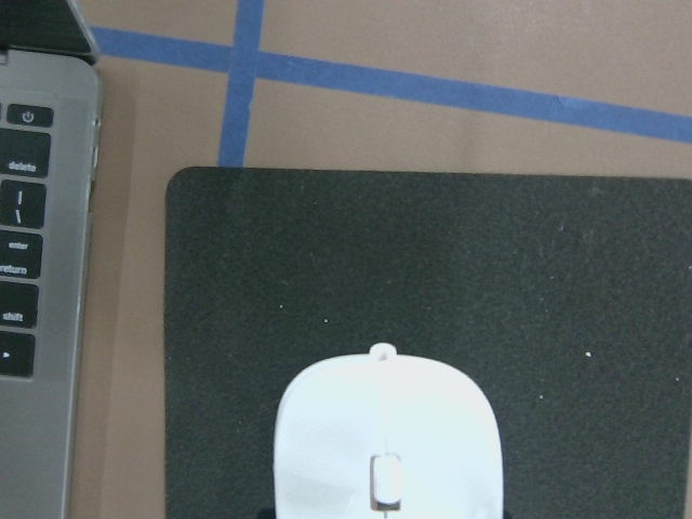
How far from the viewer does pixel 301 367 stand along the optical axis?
7.76 inches

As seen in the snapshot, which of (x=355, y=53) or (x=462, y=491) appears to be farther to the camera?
(x=355, y=53)

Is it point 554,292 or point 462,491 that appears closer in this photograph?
point 462,491

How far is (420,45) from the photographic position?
18.9cm

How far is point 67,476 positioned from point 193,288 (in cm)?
8.8

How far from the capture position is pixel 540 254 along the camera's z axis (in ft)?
0.638

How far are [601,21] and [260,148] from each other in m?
0.138

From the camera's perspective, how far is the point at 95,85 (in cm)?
18.2

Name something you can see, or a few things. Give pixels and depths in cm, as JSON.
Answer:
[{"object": "mouse", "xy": [388, 434], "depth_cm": 13.3}]

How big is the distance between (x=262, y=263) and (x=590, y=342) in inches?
5.21

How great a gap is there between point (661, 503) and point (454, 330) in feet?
0.364

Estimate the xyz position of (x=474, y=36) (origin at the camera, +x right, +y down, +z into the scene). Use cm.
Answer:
(4.8, -8.5, 18.9)

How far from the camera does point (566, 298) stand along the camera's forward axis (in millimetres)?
196

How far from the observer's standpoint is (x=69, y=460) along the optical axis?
194mm

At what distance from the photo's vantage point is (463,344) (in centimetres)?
19.7

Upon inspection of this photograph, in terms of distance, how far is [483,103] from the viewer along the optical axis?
0.191 metres

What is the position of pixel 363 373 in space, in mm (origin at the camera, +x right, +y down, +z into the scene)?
(5, 30, 136)
